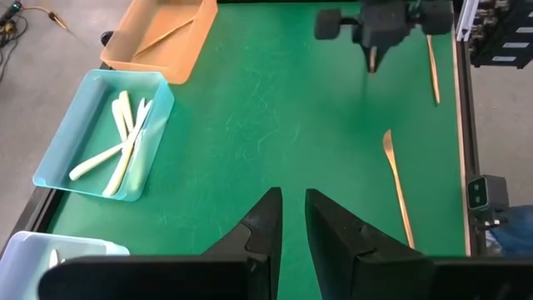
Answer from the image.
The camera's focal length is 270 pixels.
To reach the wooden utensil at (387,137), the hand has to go right.
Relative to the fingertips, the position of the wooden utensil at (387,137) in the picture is higher.
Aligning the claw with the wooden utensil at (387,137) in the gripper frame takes 192mm to the right and 78mm down.
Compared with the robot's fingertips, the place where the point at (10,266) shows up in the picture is lower.
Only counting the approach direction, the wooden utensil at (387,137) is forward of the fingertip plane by 346mm.
